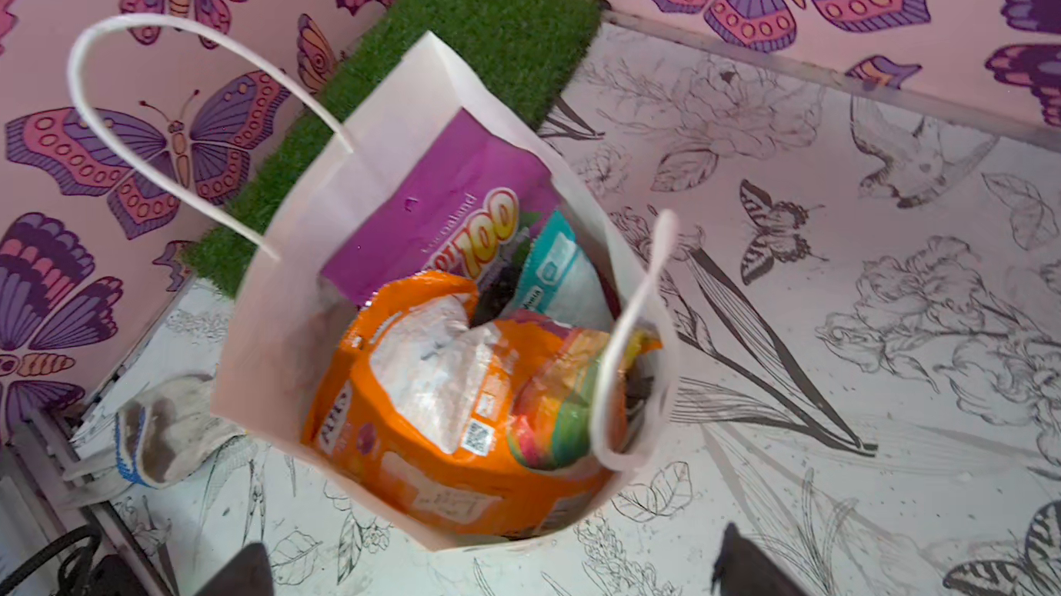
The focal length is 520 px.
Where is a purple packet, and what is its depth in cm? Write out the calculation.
Position in the image: (472, 203)
Edges: (398, 188), (498, 276)
Apparent size = √((498 − 398)² + (276 − 188)²) = 133 px
Actual size ≈ 7.4 cm
Distance from the camera = focal length × actual size / apparent size = 520 × 7.4 / 133 = 28.9 cm
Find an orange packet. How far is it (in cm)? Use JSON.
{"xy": [452, 411], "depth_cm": 21.1}
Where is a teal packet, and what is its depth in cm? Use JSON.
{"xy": [559, 290], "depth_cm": 28.3}
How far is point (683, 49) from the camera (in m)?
0.553
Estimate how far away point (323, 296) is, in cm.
28.1
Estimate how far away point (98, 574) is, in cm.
49.6
